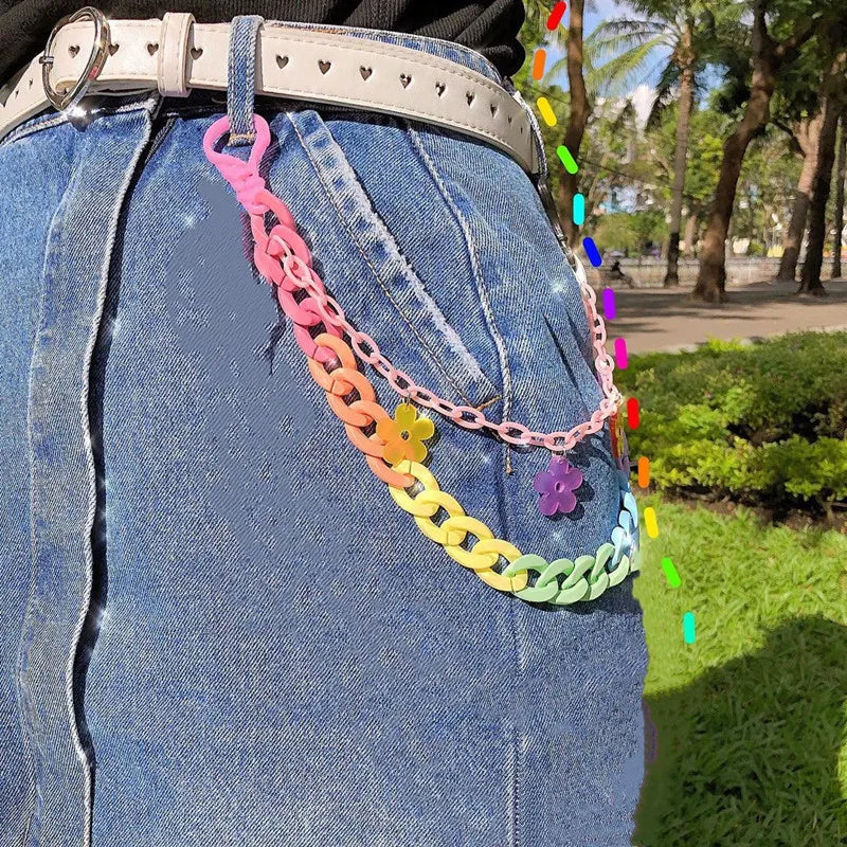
object width the orange flower charm at x=404, y=434: 0.03 m
the belt buckle measured length: 0.05 m
longest side of the belt loop at x=241, y=78: 0.06 m
estimated depth of the rainbow chain at x=385, y=437: 0.56 m
